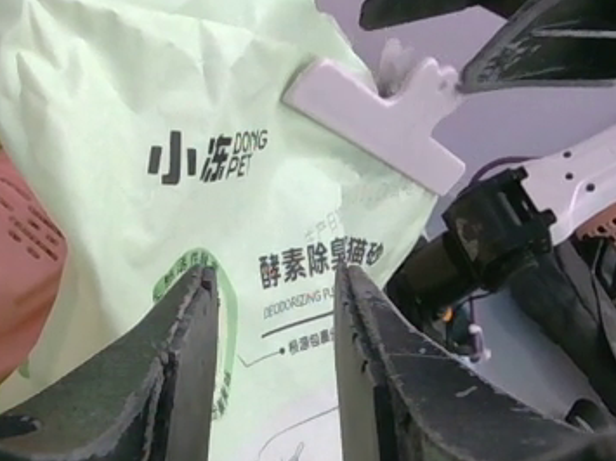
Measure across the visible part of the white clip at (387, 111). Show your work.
Physical span ≈ 3.9 cm
Endpoints: (364, 149), (417, 63)
Apparent span = √((417 - 364)² + (149 - 63)²) = 101 px
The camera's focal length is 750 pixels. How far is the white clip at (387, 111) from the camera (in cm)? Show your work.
Depth = focal length × physical span / apparent span = 750 × 3.9 / 101 = 29.0 cm
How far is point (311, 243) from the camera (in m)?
0.27
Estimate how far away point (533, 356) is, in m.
0.85
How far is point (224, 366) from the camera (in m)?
0.22
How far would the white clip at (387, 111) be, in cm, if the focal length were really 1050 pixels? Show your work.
Depth = focal length × physical span / apparent span = 1050 × 3.9 / 101 = 40.5 cm
